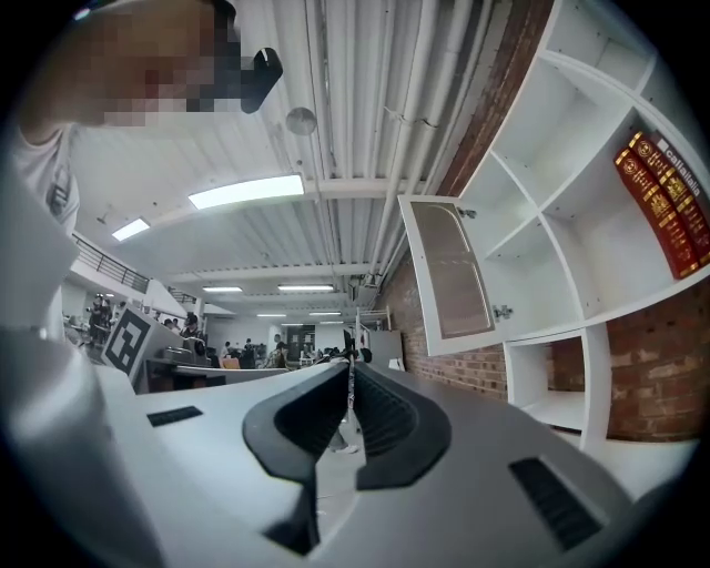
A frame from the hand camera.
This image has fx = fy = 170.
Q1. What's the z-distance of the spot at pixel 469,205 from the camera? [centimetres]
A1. 65.3 centimeters

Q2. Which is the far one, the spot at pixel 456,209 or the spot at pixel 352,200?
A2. the spot at pixel 352,200

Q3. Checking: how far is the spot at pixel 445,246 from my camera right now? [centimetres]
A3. 57.4 centimeters

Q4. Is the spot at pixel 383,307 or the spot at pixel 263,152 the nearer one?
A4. the spot at pixel 263,152

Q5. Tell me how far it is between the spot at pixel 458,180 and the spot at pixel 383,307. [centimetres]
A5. 314.4 centimeters

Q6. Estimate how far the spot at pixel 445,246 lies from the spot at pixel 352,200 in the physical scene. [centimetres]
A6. 162.3 centimeters

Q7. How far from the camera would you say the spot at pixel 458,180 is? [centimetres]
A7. 102.3 centimeters

